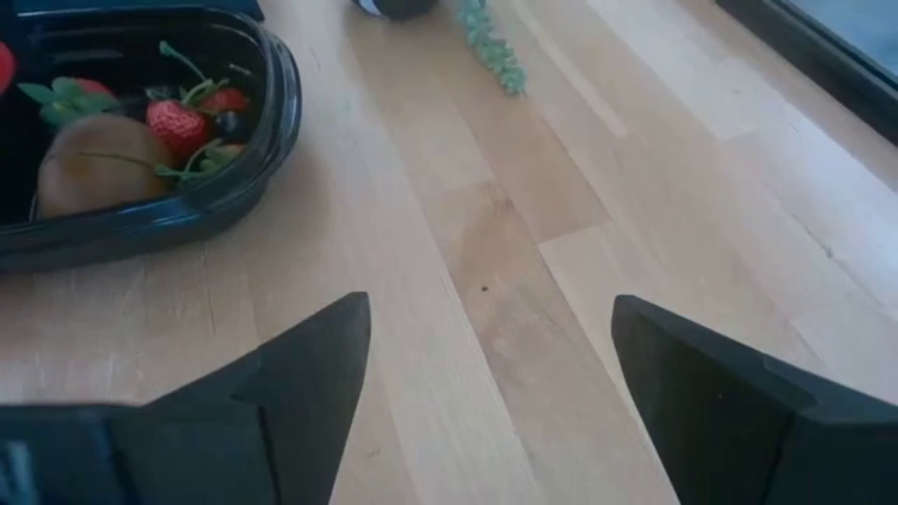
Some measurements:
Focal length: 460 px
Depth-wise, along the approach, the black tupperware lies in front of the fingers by 18.1 cm.
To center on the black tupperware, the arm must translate left.
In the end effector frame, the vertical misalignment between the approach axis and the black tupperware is 7.6 cm up.
